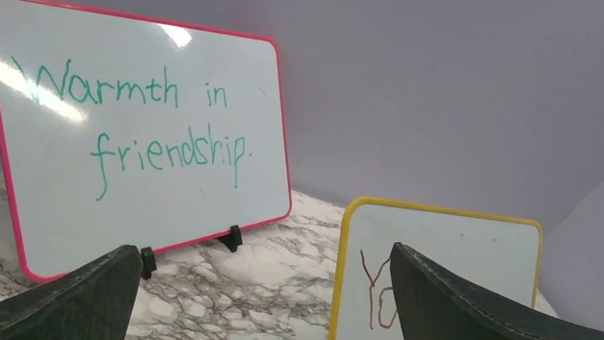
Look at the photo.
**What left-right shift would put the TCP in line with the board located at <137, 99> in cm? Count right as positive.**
-17.2

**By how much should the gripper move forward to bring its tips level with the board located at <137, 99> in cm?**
34.7

